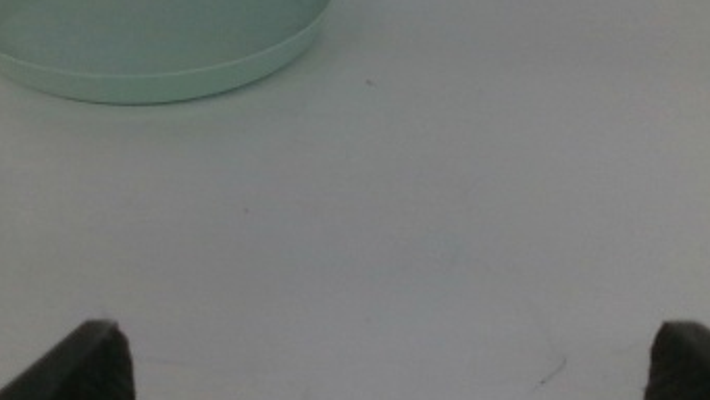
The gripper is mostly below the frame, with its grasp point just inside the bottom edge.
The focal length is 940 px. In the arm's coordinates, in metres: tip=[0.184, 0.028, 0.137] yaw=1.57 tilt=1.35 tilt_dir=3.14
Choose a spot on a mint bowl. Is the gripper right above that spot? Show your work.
Mint bowl: pixel (148, 5)
Where the gripper would land: below the picture
Gap right in the picture ≈ -0.108 m
Gap up in the picture ≈ 0.361 m
Picture right, in the arm's axes = (cos(yaw), sin(yaw)) = (cos(1.57), sin(1.57)) = (0.001, 1.000)
Picture up, in the arm's axes = (-sin(yaw), cos(yaw)) = (-1.000, 0.001)
Move = gap right × picture right + gap up × picture up = -0.108 × (0.001, 1.000) + 0.361 × (-1.000, 0.001) = (-0.361, -0.108) m
Goal = tip + move = (0.184, 0.028) + (-0.361, -0.108) = (-0.177, -0.080) m
Distance to move = √((-0.361)² + (-0.108)²) = 0.377 m
Lined up (within 0.02 m)? 0.377 ≥ 0.02, so no
